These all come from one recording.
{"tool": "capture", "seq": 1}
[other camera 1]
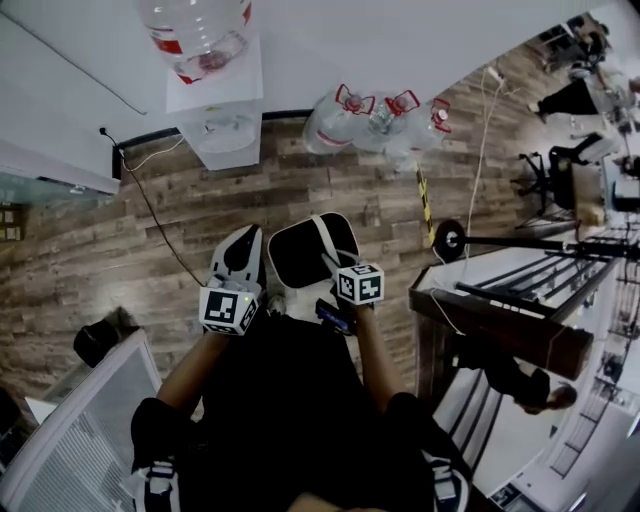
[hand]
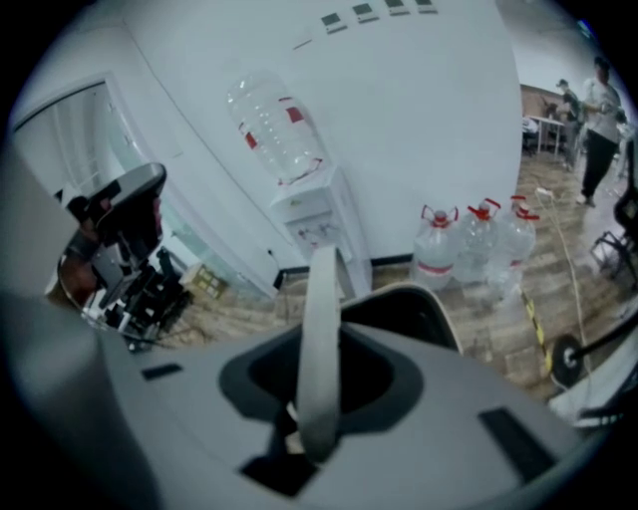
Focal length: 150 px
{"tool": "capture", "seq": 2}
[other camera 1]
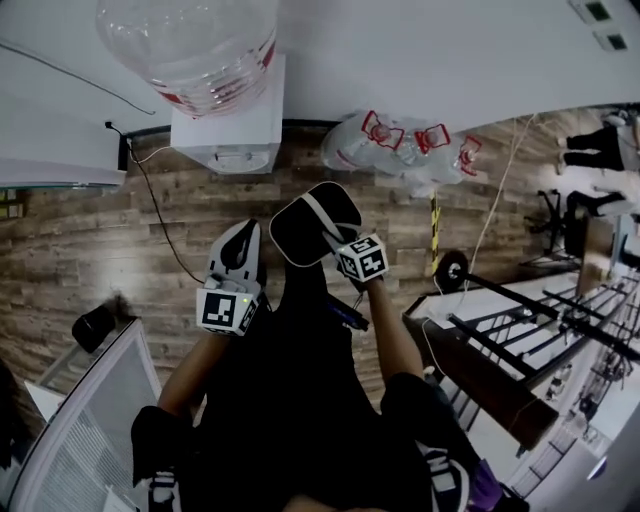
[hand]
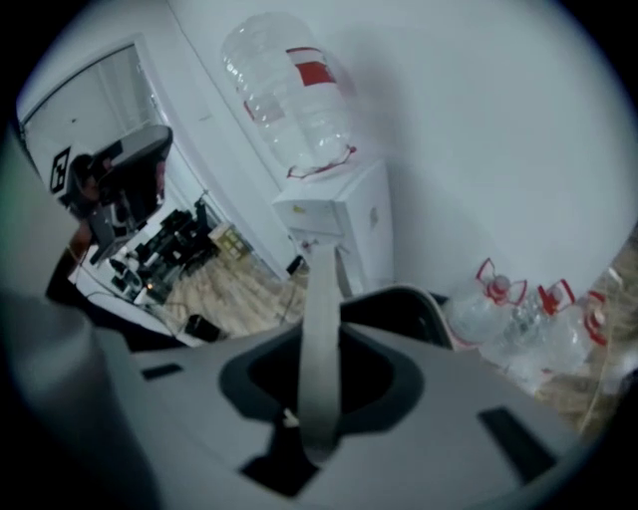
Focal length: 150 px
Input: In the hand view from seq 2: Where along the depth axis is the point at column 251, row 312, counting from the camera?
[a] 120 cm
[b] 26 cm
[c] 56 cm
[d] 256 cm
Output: a
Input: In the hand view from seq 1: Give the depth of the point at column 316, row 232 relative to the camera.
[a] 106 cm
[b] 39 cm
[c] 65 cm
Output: c
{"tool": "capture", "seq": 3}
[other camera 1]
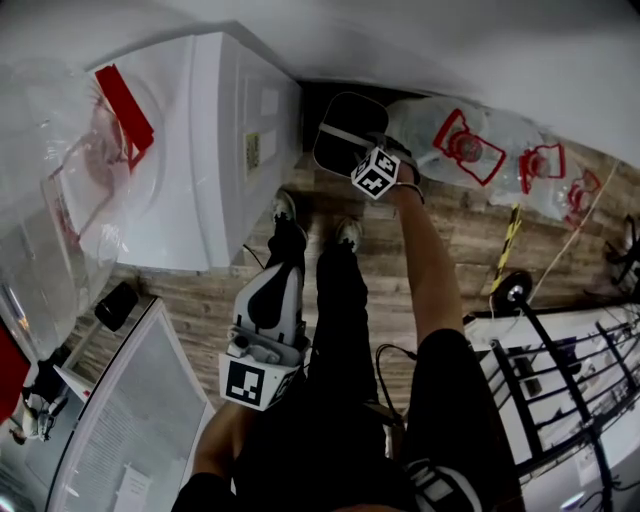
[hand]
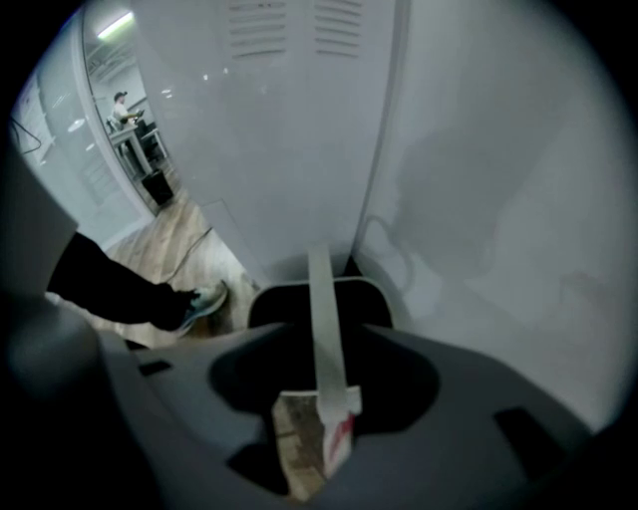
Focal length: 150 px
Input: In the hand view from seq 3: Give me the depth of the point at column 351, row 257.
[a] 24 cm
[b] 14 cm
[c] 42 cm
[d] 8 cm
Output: c
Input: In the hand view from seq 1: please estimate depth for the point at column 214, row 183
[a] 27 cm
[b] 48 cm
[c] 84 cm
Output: c
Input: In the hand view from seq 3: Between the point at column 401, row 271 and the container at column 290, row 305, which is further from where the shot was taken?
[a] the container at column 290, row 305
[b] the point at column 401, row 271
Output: a
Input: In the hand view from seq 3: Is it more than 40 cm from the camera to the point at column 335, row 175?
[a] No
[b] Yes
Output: a
